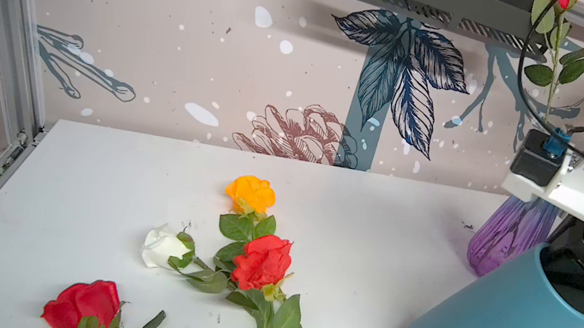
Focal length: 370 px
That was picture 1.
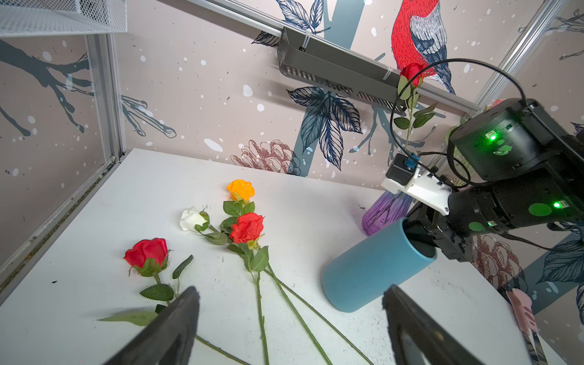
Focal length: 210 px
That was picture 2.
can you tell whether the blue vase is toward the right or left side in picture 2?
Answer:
right
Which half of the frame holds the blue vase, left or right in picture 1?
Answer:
right
